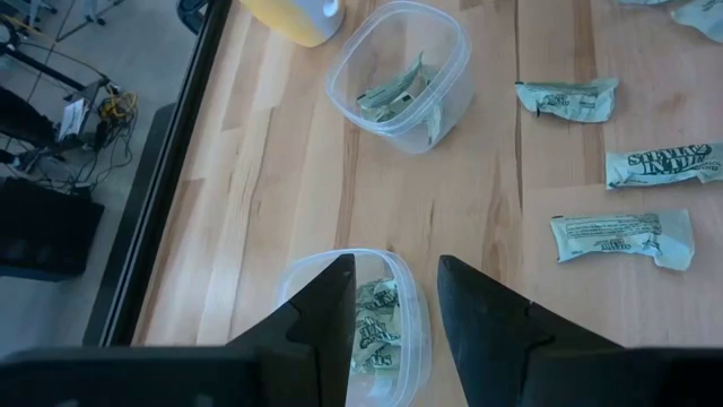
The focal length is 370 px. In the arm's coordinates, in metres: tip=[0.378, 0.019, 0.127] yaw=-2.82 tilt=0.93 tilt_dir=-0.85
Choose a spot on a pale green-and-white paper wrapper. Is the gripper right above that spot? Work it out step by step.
Pale green-and-white paper wrapper: at (641, 169)
Spot straight below the gripper: (483, 330)
Gap right in the image ~ 0.091 m
Gap up in the image ~ 0.065 m
Image right, in the arm's axes = (cos(yaw), sin(yaw)) = (cos(-2.82), sin(-2.82)) = (-0.949, -0.316)
Image up, in the arm's axes = (-sin(yaw), cos(yaw)) = (0.316, -0.949)
Move = gap right * image right + gap up * image up = 0.091 * (-0.949, -0.316) + 0.065 * (0.316, -0.949) = (-0.066, -0.090) m
Goal = tip + move = (0.378, 0.019) + (-0.066, -0.090) = (0.312, -0.071) m
Length of the move = sqrt((-0.066)**2 + (-0.090)**2) = 0.112 m
Lined up (within 0.02 m)? 0.112 >= 0.02, so no
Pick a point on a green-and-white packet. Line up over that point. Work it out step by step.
Green-and-white packet: at (653, 233)
Spot straight below the gripper: (483, 330)
Gap right in the image ~ 0.088 m
Gap up in the image ~ 0.035 m
Image right, in the arm's axes = (cos(yaw), sin(yaw)) = (cos(-2.82), sin(-2.82)) = (-0.949, -0.316)
Image up, in the arm's axes = (-sin(yaw), cos(yaw)) = (0.316, -0.949)
Move = gap right * image right + gap up * image up = 0.088 * (-0.949, -0.316) + 0.035 * (0.316, -0.949) = (-0.072, -0.061) m
Goal = tip + move = (0.378, 0.019) + (-0.072, -0.061) = (0.306, -0.042) m
Length of the move = sqrt((-0.072)**2 + (-0.061)**2) = 0.094 m
Lined up already (within 0.02 m)? 0.094 >= 0.02, so no
